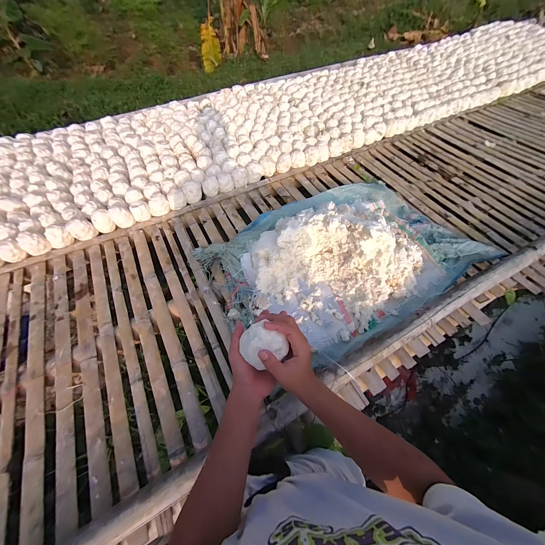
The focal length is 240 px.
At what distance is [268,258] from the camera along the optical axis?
87.8 centimetres

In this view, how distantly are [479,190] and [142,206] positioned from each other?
5.022 ft

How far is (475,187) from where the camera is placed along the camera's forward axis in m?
1.11

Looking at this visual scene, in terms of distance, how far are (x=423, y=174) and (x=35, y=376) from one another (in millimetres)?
1711

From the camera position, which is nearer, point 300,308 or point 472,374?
point 300,308

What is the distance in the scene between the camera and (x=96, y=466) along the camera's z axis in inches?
21.74

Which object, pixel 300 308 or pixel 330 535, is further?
pixel 300 308

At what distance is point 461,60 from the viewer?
1.74 meters

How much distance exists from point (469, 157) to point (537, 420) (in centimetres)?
126.4

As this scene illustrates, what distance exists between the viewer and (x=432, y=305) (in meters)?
0.71

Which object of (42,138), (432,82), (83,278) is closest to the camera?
(83,278)

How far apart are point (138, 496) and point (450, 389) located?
1493 millimetres

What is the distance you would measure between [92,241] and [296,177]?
0.98 m

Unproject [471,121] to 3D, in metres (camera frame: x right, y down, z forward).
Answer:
(1.249, -0.948, 1.478)

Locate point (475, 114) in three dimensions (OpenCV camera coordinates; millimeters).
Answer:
(1290, -1007, 1500)

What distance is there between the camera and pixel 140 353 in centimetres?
71.1

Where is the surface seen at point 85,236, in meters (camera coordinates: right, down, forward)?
(-0.758, -0.144, 0.953)

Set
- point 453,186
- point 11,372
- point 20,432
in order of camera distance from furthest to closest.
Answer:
point 453,186, point 11,372, point 20,432

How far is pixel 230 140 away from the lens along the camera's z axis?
50.53 inches

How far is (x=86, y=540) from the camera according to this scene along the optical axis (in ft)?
1.42

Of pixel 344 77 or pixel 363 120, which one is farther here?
pixel 344 77

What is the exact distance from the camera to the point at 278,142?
126.1cm

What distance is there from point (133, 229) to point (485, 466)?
5.368ft
